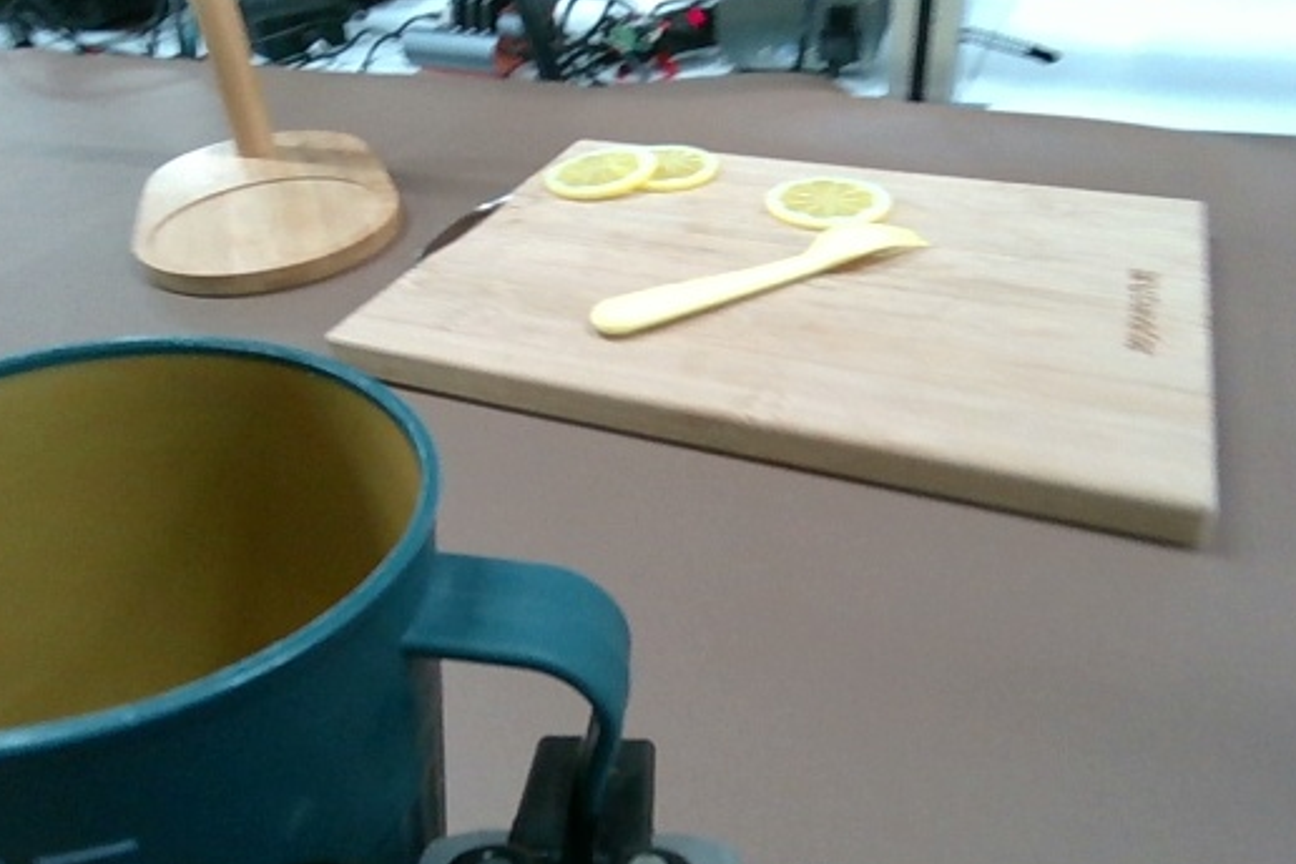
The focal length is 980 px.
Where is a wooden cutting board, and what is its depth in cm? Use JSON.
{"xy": [1018, 365], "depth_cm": 35.2}
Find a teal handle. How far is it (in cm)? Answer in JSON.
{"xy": [488, 611], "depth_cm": 11.9}
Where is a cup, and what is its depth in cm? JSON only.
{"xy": [154, 599], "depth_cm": 15.8}
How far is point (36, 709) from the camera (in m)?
0.15
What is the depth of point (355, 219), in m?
0.51
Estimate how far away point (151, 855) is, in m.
0.10
